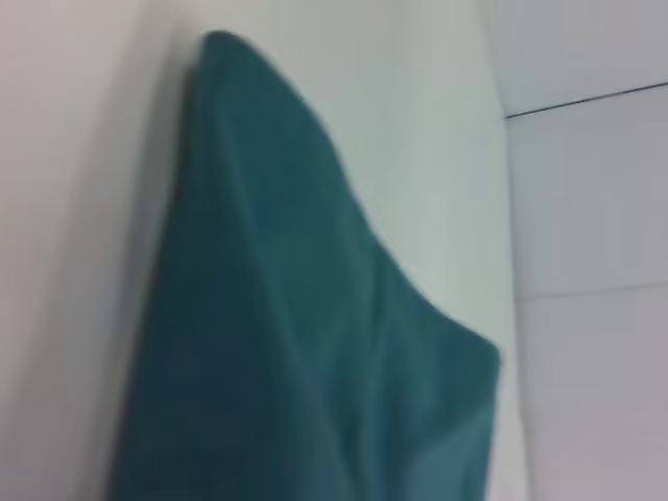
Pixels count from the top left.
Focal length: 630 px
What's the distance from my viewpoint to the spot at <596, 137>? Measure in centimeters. 109.4 cm.
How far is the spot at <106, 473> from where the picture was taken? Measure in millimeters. 175 mm.
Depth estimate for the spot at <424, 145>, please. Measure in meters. 0.564 m.
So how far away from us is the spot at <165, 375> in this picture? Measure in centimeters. 19.0 cm.
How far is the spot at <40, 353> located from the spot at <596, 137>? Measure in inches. 43.2 in.
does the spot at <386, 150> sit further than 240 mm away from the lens Yes.
